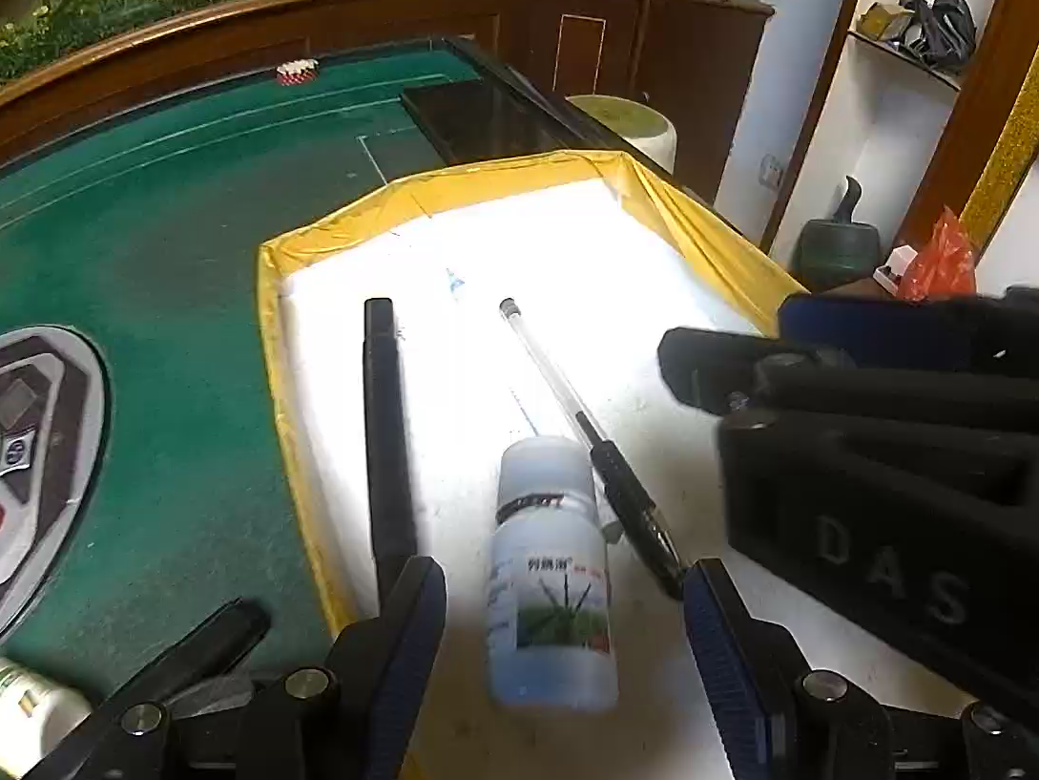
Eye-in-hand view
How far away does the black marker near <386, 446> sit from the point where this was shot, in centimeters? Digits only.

18.9

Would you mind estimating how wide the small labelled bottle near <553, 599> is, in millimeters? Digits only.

32

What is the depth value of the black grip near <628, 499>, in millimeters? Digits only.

191

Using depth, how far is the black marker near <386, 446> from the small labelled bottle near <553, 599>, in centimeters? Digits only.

8.2

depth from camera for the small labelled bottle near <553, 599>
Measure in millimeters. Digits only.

140

